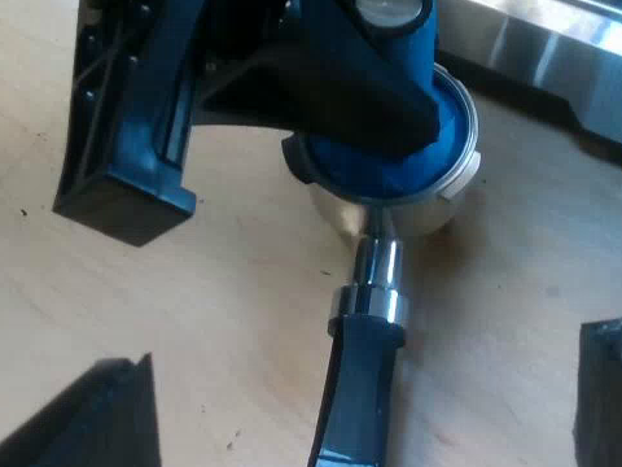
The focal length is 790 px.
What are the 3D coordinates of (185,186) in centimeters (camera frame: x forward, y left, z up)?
(33.6, 5.2, 2.0)

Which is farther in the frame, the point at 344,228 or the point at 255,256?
the point at 255,256

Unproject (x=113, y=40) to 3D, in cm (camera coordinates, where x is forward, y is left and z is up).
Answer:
(17.2, 4.2, 4.1)

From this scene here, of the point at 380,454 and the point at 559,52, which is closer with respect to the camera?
the point at 380,454

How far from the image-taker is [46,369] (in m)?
0.30

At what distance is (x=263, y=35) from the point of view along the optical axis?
0.17 metres

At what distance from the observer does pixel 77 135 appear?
0.16 meters

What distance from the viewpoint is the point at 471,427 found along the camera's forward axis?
26.8cm

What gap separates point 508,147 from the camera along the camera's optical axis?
1.077ft

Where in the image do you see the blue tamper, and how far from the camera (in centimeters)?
[416,49], 21.2 centimeters

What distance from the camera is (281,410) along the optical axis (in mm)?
278

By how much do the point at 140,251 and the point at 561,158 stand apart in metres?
0.17

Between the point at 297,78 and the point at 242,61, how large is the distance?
2.7cm

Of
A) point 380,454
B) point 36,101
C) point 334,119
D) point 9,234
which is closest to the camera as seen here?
point 334,119

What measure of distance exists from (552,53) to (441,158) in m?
0.08

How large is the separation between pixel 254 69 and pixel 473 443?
5.79 inches

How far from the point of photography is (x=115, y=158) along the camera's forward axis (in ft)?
0.48

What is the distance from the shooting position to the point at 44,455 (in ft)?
0.27
